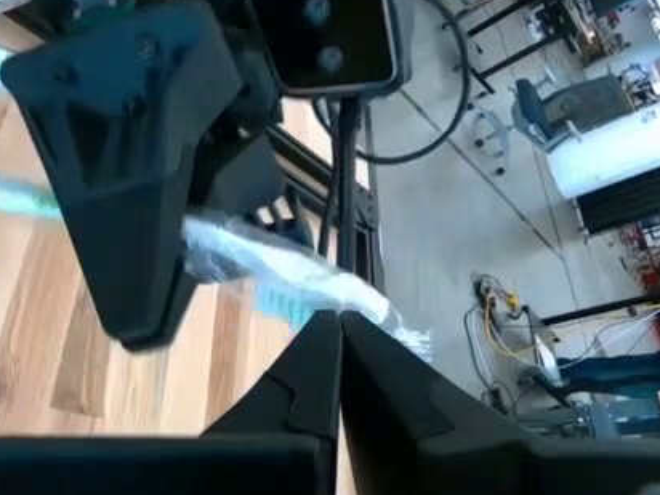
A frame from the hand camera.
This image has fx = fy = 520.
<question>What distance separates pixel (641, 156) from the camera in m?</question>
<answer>4.74</answer>
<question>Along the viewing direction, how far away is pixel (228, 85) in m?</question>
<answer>0.14</answer>
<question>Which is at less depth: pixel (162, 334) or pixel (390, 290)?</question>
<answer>pixel (162, 334)</answer>
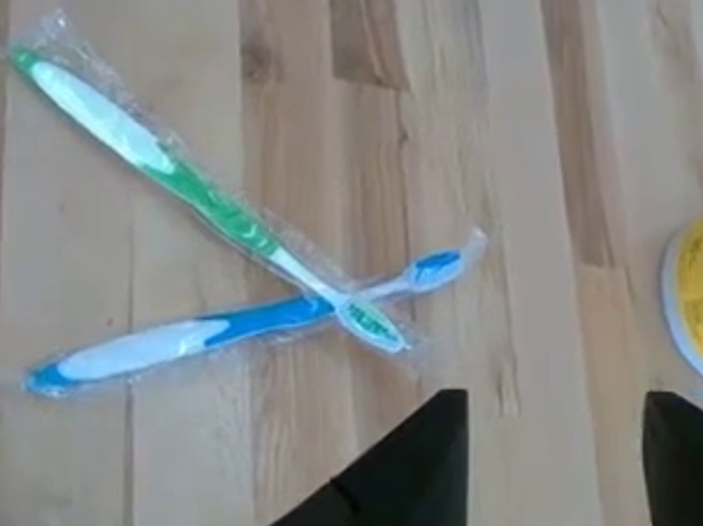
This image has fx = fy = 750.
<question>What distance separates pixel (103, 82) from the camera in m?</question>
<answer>0.32</answer>
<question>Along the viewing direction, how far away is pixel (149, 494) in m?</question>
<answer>0.29</answer>
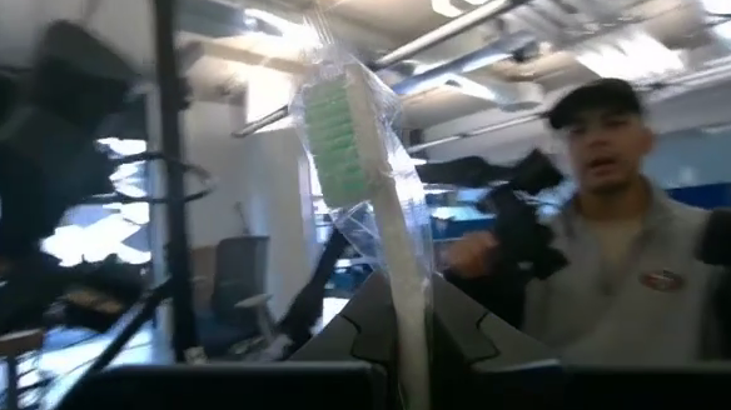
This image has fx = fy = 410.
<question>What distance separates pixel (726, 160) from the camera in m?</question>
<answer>3.66</answer>
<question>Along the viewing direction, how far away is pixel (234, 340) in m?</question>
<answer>2.42</answer>
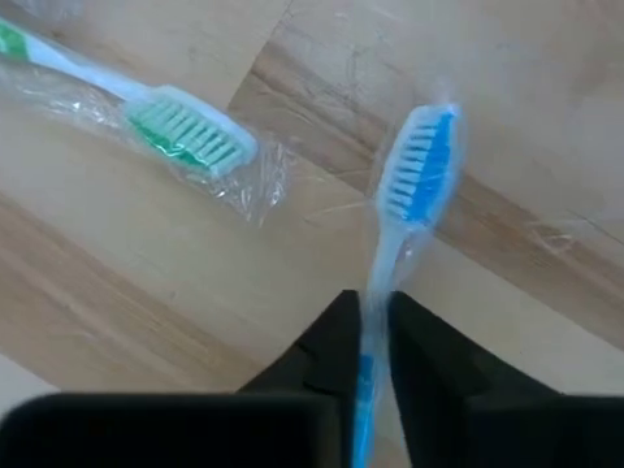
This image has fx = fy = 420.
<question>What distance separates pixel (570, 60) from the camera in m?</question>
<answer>0.11</answer>
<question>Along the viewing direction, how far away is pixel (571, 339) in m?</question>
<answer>0.11</answer>
